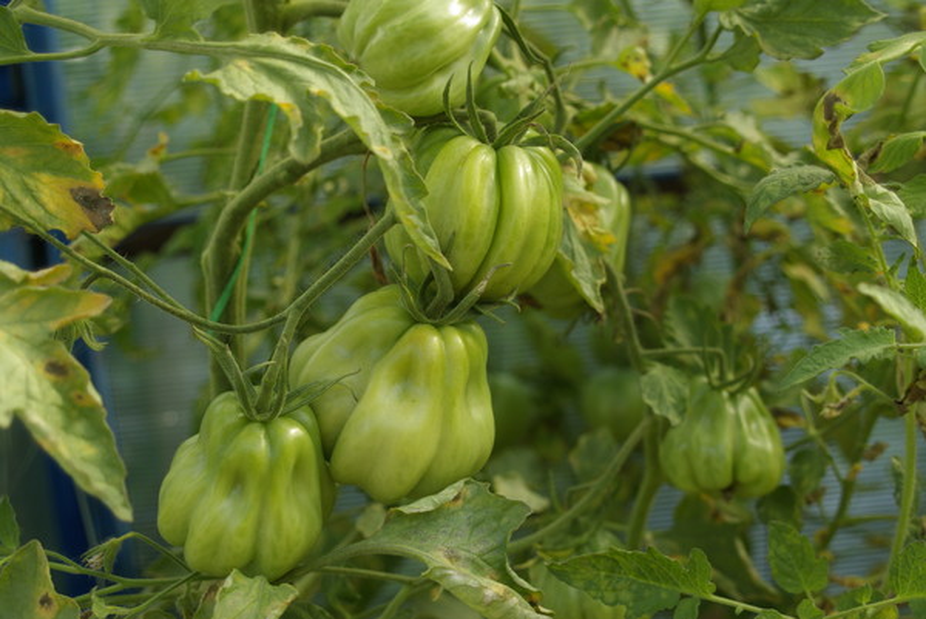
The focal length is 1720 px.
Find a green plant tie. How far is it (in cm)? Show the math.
Position in the image: (247, 229)
Endpoints: (216, 321), (275, 105)
Size in the image = √((275 - 216)² + (321 - 105)²) = 224 px
Real size ≈ 11.2 cm
Distance from the camera = focal length × real size / size in the image = 1720 × 11.2 / 224 = 86.0 cm
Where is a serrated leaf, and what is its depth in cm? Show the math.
Position in the image: (346, 101)
Endpoints: (244, 39), (448, 264)
Size in the image = √((448 - 244)² + (264 - 39)²) = 304 px
Real size ≈ 12.5 cm
Distance from the camera = focal length × real size / size in the image = 1720 × 12.5 / 304 = 70.7 cm
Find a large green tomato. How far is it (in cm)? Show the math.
Position in the image: (400, 399)
Endpoints: (344, 315), (456, 480)
Size in the image = √((456 - 344)² + (480 - 315)²) = 199 px
Real size ≈ 9.0 cm
Distance from the camera = focal length × real size / size in the image = 1720 × 9.0 / 199 = 77.8 cm
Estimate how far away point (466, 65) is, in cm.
80.7
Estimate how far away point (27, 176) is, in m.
0.75
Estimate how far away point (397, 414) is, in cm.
76.9
